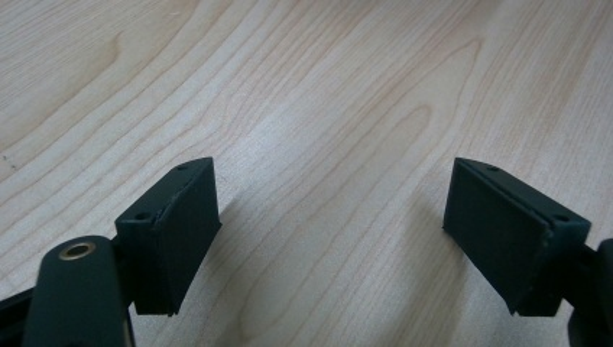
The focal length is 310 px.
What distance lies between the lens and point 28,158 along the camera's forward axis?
115mm

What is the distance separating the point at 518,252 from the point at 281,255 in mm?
63

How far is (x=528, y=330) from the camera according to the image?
9.0cm

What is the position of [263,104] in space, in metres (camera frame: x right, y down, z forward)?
(-0.016, -0.027, 0.125)

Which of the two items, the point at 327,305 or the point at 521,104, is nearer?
the point at 327,305

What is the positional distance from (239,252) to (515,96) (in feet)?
0.407

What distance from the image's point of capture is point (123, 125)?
0.398ft

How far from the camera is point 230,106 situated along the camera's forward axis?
0.410ft

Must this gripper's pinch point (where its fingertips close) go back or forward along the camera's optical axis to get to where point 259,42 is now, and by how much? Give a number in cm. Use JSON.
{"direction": "forward", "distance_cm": 2.8}

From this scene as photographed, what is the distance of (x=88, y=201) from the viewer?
0.107m

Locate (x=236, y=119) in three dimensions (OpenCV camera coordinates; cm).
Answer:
(-2.7, -2.1, 12.2)

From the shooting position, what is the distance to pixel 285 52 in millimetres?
138

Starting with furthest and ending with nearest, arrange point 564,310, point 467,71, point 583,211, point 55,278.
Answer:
point 467,71 > point 583,211 > point 564,310 > point 55,278

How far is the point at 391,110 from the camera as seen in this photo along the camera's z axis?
0.124 metres

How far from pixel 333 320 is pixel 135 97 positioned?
0.371 ft

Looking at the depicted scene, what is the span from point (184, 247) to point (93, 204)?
5.6 centimetres

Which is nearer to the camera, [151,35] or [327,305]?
[327,305]

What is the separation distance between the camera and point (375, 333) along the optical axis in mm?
89

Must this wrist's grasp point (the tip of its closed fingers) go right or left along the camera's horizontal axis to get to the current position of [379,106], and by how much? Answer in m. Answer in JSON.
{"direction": "right", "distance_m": 0.019}

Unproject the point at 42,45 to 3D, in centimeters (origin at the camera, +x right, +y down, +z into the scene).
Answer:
(-11.9, -5.8, 14.1)

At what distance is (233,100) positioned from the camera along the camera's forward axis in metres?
0.126

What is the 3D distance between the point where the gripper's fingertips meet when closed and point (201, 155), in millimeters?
51

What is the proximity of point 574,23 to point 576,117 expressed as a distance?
0.057 metres

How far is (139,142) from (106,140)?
1.3cm

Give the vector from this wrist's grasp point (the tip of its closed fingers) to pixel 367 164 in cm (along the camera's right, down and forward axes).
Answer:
(1.2, -1.0, 0.1)

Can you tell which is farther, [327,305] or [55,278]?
[327,305]

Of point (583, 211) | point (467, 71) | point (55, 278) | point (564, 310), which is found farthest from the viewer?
point (467, 71)
